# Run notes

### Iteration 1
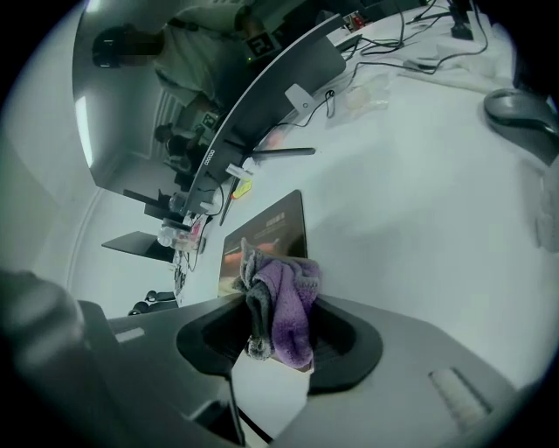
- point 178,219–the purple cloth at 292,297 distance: 48.7 in.
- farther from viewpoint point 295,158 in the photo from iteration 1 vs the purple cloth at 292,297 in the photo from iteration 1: Point 295,158 in the photo from iteration 1.
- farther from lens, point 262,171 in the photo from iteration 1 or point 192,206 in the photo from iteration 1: Point 192,206 in the photo from iteration 1.

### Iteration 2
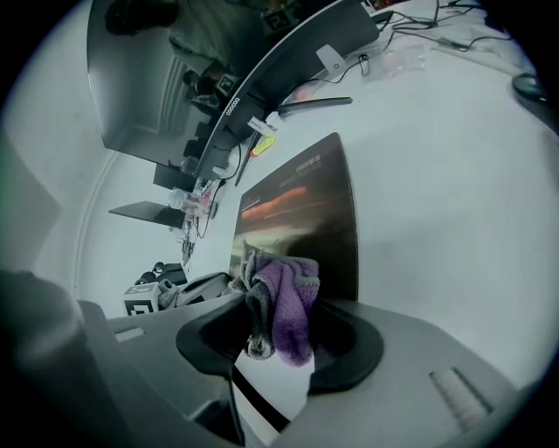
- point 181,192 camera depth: 15.8 in.
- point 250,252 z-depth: 4.1 in.
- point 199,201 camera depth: 17.5 in.
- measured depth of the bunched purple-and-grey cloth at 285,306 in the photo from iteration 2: 3.1 in.
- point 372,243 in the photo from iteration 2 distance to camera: 3.4 in.
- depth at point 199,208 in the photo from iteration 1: 23.6 in.
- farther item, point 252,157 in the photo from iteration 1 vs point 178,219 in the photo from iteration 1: Point 178,219 in the photo from iteration 1.
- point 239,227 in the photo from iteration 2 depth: 10.4 in.
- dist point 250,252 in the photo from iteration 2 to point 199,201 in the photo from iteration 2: 17.8 in.
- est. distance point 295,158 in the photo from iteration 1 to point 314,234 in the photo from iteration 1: 5.3 in.
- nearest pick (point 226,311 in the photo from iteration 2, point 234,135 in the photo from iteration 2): Point 226,311 in the photo from iteration 2.
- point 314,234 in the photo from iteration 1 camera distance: 5.1 in.
